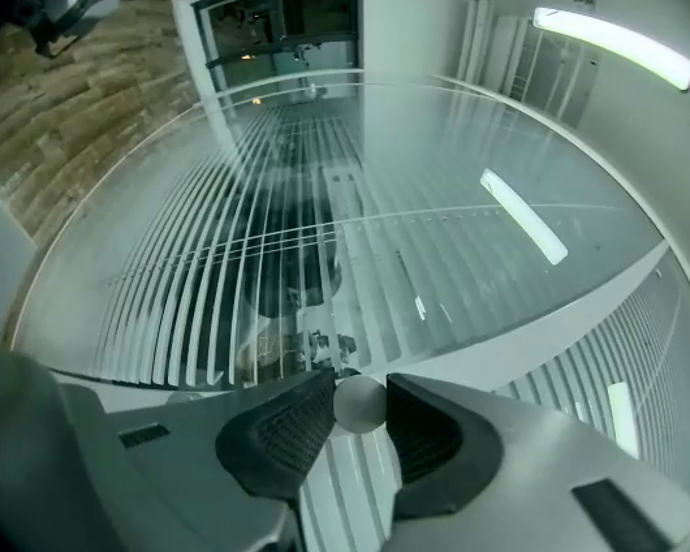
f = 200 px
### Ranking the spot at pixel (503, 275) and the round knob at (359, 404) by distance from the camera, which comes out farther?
the spot at pixel (503, 275)

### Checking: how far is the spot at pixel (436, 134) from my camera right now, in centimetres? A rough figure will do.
about 36 cm

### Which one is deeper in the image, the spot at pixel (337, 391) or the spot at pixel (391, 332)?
the spot at pixel (391, 332)

